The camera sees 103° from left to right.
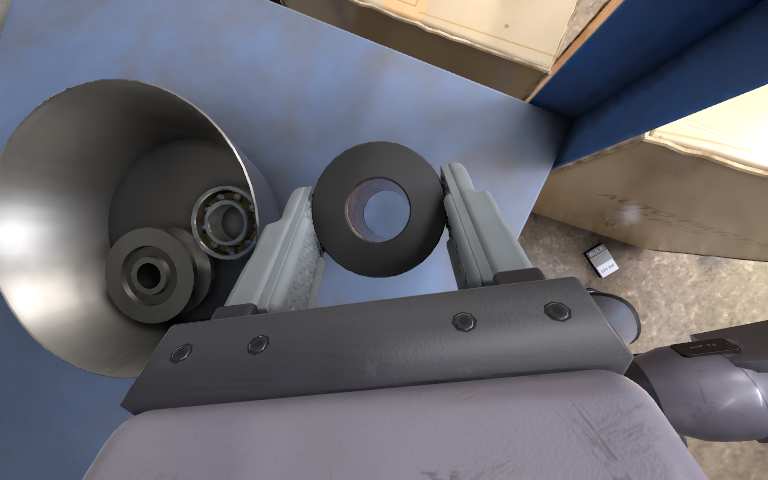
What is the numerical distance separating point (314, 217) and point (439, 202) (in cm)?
5.5

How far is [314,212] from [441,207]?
0.184 ft

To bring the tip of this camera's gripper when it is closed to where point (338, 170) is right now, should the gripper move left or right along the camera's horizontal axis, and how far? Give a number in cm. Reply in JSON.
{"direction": "left", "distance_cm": 1.8}

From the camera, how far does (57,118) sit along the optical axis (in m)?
0.18

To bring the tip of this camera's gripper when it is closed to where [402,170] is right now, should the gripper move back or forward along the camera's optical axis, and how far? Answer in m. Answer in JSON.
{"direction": "back", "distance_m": 0.020}

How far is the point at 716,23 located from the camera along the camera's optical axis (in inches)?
4.26

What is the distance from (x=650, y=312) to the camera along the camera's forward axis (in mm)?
830

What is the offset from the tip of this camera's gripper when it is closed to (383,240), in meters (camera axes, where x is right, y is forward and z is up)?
(0.002, -0.005, -0.020)

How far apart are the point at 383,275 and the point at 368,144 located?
0.06 m

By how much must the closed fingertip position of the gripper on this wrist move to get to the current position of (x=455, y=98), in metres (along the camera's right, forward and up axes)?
(0.051, 0.058, 0.078)

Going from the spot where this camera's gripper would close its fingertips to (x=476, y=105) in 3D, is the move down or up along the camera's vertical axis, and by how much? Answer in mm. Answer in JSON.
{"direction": "up", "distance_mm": 72}

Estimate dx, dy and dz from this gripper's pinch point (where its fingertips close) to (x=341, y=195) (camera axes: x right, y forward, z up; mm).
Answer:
(-17, -17, 0)

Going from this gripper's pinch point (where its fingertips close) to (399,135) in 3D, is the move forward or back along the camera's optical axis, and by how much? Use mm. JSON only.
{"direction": "forward", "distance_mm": 63}

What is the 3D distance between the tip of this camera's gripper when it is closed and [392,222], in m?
0.07

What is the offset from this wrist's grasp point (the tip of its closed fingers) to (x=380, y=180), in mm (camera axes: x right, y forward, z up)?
(0, -12, 8)

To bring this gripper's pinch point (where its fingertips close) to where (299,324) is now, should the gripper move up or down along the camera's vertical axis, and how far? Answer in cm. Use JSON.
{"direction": "down", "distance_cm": 3.8}

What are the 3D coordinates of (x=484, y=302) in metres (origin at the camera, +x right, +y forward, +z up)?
(0.021, 0.064, -0.013)

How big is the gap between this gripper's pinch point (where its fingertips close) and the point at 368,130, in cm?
8.7

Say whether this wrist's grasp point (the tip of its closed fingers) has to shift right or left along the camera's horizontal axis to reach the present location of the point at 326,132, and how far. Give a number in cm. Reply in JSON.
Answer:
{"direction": "left", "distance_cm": 3.9}

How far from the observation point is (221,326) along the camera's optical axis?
0.07 meters
